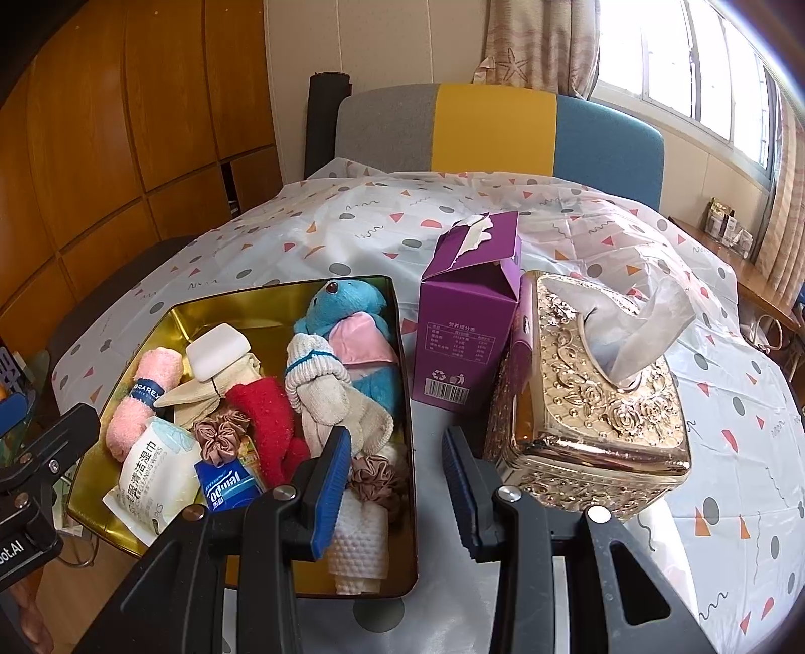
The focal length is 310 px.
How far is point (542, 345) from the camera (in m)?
0.16
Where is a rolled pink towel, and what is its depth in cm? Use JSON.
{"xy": [144, 398], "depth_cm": 21.6}
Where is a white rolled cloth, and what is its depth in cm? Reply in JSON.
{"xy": [360, 549], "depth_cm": 13.6}
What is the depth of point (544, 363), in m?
0.15
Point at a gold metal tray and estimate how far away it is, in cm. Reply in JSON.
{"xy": [193, 315], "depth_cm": 32.1}
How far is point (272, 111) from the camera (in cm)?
109.8
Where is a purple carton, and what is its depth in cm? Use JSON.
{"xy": [468, 322], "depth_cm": 18.8}
